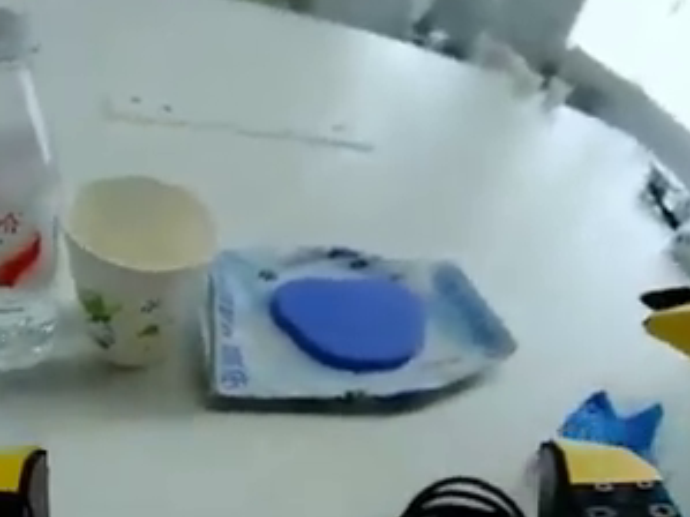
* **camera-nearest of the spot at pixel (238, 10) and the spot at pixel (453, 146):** The spot at pixel (453, 146)
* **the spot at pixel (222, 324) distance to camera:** 26 cm
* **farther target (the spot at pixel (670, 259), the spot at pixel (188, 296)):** The spot at pixel (670, 259)
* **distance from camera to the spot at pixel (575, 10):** 234 cm
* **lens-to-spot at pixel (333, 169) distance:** 48 cm
